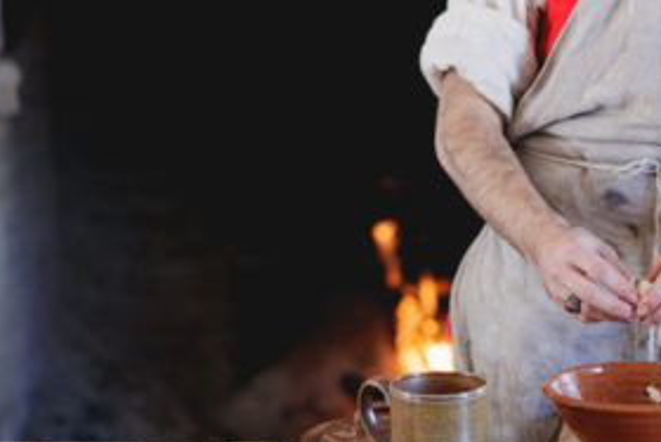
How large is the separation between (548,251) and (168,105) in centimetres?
271

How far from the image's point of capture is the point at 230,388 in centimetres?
493

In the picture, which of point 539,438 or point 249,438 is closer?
point 539,438

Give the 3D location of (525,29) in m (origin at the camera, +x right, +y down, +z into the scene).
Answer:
(0.31, -0.31, 2.57)

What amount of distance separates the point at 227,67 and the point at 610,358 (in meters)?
2.44

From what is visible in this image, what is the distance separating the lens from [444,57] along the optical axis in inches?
99.9

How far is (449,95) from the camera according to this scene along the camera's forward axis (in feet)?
8.37

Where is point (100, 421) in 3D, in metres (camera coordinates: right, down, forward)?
(-0.70, 0.61, 5.00)

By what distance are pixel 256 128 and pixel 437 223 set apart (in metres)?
0.61

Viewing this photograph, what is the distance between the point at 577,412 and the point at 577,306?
402 mm

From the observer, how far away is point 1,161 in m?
4.74

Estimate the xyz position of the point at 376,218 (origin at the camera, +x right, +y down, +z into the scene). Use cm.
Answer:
(14, -1, 475)

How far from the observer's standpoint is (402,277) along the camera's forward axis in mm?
4738

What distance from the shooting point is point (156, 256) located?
4.92 m

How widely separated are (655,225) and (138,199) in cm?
265

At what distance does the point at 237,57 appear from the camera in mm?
4764

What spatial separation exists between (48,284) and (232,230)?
635 millimetres

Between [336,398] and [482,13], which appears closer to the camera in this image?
[482,13]

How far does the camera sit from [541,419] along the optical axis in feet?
8.22

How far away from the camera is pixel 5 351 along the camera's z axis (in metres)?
4.83

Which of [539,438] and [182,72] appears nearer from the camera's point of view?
[539,438]
